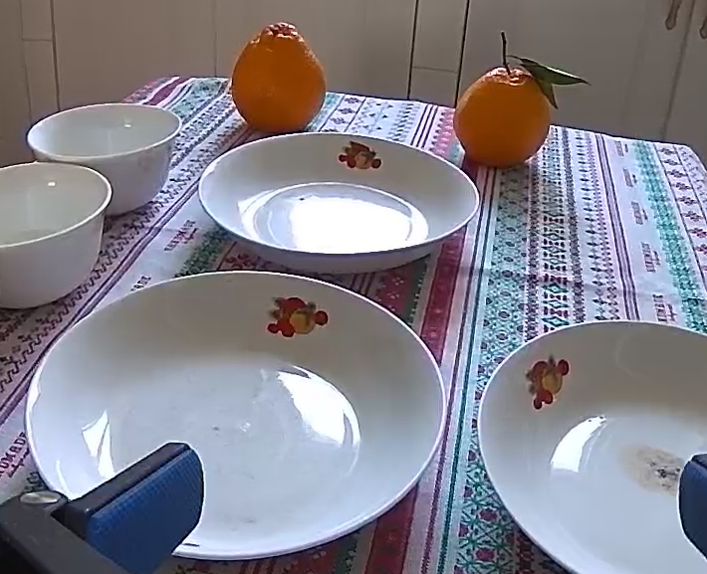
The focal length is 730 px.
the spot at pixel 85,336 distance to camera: 0.342 m
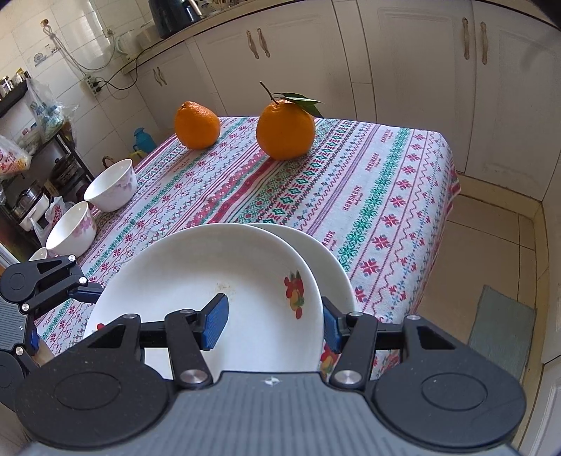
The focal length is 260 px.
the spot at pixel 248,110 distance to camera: 1.230 m
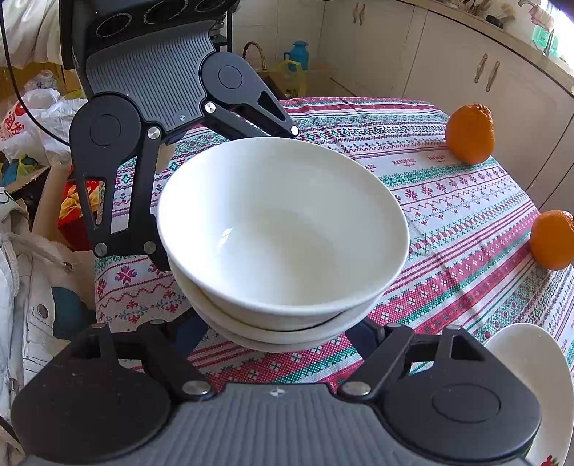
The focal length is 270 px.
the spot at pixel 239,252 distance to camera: 0.140 m
